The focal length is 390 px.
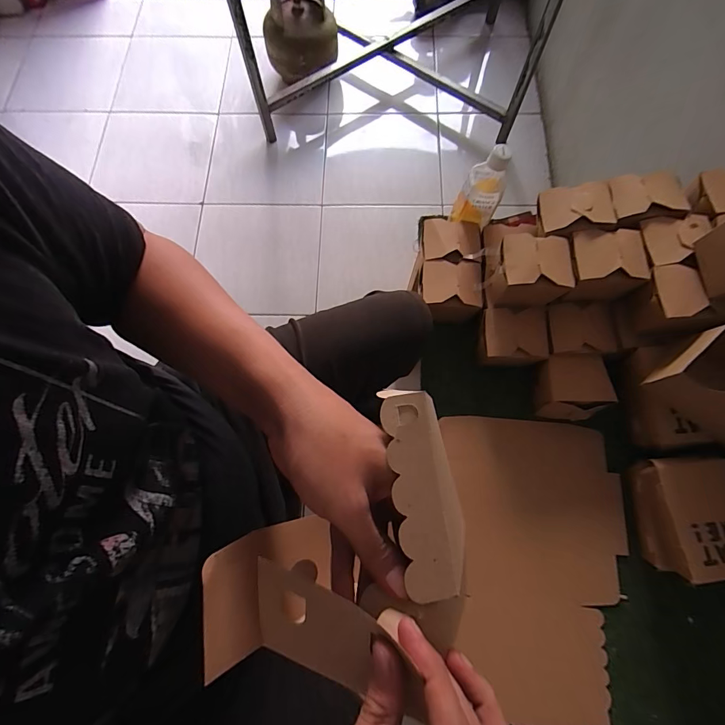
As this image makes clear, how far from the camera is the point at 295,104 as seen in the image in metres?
1.428

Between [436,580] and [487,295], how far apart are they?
0.493 m

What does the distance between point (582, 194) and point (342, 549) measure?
0.599 m

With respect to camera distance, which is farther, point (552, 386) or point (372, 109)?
point (372, 109)

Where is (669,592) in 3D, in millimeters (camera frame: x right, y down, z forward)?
(464, 348, 594)

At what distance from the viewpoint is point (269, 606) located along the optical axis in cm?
25.9

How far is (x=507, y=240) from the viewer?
1.890 ft

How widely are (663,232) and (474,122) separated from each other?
1112 millimetres

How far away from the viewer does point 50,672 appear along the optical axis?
0.203 metres

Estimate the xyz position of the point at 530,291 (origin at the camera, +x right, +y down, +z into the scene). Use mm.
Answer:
(247, -105, 579)

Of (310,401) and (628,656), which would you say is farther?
(628,656)

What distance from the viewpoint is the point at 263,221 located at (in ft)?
4.533

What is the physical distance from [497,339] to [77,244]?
21.68 inches

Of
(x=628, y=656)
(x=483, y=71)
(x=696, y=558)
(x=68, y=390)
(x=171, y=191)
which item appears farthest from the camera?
(x=483, y=71)

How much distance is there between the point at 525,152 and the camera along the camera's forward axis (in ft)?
5.023

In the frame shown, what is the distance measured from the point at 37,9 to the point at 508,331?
2567 millimetres

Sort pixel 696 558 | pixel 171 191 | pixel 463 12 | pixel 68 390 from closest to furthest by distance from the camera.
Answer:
pixel 68 390 < pixel 696 558 < pixel 171 191 < pixel 463 12

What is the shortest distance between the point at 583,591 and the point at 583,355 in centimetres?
35.3

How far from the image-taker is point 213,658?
233 millimetres

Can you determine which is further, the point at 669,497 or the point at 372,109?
the point at 372,109

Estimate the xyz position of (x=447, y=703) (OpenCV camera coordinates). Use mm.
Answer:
(40, 162, 187)

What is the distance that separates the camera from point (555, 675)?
21.98 inches

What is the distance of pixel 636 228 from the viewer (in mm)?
587
